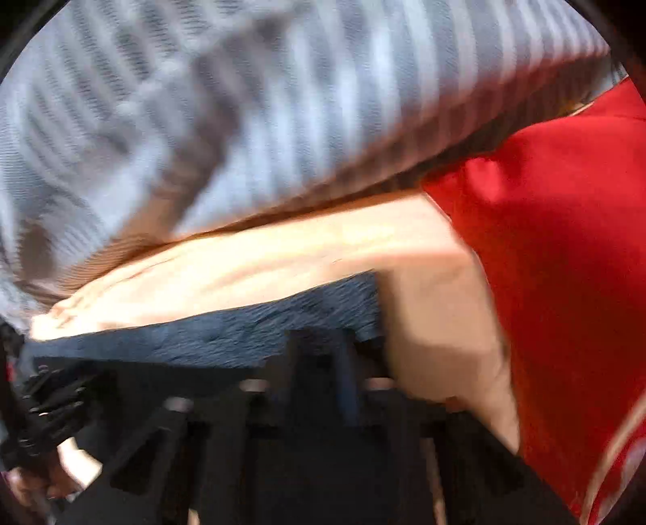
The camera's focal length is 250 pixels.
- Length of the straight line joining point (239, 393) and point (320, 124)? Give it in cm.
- ~13.7 cm
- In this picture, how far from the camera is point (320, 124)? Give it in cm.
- ~12.2 cm
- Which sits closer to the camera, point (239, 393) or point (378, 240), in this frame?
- point (239, 393)
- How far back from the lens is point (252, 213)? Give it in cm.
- ~18.3 cm
